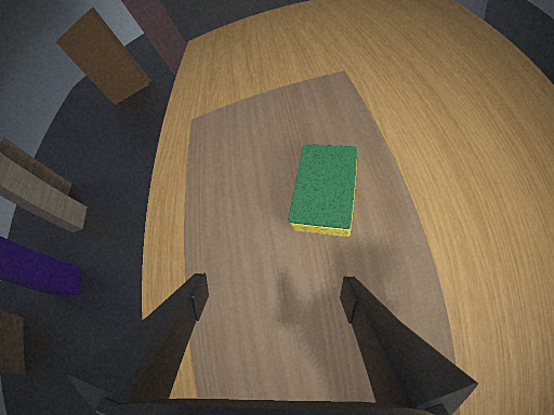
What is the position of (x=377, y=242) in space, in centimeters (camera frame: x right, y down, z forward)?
(11.3, 4.0, 25.7)

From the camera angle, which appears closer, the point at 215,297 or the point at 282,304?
the point at 282,304

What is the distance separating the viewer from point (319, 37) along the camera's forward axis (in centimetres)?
45.6

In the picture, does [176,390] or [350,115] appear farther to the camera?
[350,115]

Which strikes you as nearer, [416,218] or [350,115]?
[416,218]

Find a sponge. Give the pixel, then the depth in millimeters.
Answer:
(325, 190), 263 millimeters

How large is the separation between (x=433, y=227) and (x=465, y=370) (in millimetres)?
174

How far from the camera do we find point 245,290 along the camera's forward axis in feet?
0.907

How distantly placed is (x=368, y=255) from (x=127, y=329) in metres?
1.259

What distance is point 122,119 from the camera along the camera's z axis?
181.3 cm

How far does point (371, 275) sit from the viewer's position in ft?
0.803

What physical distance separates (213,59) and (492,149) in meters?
0.626

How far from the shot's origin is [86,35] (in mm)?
1252

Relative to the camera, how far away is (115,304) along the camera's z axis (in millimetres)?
1051

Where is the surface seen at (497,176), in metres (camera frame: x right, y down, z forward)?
(0.302, -0.042, 0.237)

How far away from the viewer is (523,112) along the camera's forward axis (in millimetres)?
252

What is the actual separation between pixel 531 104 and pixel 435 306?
1.449 feet

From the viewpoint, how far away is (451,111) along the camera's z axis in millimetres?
294
